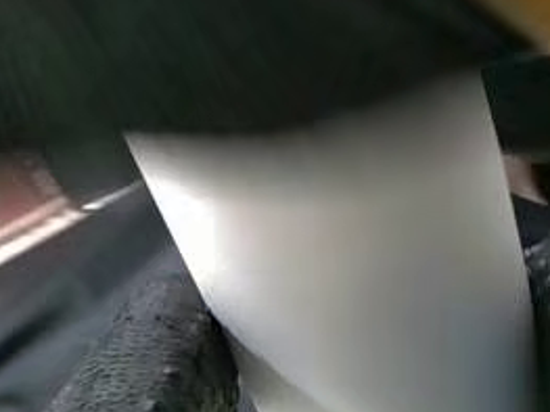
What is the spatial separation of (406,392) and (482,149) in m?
0.025

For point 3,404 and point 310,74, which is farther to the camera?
point 3,404

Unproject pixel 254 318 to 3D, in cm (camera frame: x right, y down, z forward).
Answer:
(-0.2, 1.1, 8.3)

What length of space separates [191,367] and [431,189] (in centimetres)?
2.7

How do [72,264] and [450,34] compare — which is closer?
[450,34]

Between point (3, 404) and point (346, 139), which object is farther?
point (3, 404)

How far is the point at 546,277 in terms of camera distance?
86 millimetres

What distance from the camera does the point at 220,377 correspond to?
3.37 inches

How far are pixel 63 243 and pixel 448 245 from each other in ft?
1.788

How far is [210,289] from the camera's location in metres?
0.085

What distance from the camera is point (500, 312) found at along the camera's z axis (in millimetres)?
83

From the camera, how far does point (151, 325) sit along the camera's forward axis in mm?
83

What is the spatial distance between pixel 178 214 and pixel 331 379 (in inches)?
0.86

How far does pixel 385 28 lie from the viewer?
0.063 m

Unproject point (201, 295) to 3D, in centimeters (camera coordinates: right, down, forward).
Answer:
(-0.8, 0.9, 8.9)

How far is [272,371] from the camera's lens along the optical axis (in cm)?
8.7

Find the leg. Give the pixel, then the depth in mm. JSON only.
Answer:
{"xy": [377, 346], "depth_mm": 80}

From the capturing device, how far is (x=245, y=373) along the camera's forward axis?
0.092 metres
